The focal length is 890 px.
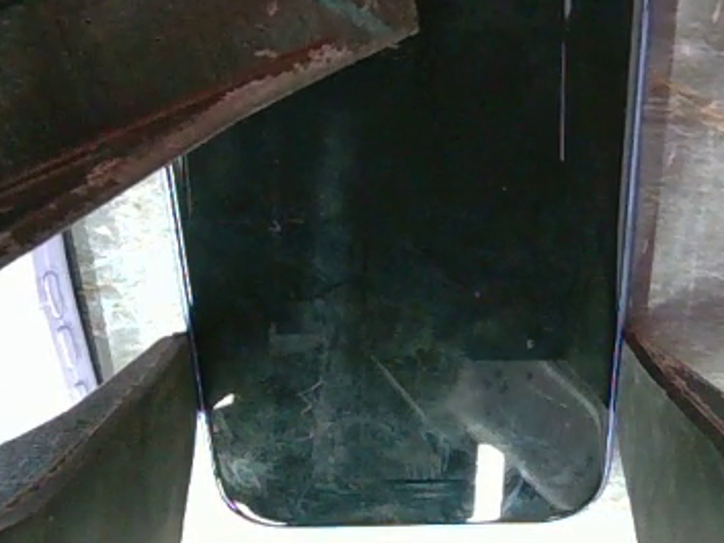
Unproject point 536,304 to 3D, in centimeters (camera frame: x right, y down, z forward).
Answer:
(2.8, 0.5, 14.1)

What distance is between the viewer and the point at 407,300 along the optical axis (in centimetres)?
14.3

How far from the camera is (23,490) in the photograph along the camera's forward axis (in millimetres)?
87

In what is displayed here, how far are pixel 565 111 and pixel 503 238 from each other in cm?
2.2

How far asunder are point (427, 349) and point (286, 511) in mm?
43

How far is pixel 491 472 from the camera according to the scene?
0.15 meters

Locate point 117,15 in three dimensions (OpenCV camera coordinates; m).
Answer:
(-0.027, -0.028, 0.099)

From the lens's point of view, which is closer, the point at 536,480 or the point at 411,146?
the point at 411,146

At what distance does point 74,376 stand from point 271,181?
12.2cm

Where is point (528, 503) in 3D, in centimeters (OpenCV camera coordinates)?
(3.0, 4.1, 15.7)

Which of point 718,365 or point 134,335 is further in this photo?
point 134,335

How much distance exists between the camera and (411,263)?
0.459 feet

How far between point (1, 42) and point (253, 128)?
0.04m

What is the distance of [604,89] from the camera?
127mm

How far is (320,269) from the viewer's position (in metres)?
0.14

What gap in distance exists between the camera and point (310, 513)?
163 mm

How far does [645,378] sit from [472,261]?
3.2cm

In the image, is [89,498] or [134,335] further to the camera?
[134,335]

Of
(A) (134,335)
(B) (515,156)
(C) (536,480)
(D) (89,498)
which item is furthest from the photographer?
(A) (134,335)

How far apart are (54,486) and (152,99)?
4.4cm

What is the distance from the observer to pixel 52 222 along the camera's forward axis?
98 mm

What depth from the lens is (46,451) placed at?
98 mm

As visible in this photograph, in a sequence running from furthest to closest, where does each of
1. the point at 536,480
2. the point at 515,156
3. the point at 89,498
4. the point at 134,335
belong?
the point at 134,335 → the point at 536,480 → the point at 515,156 → the point at 89,498
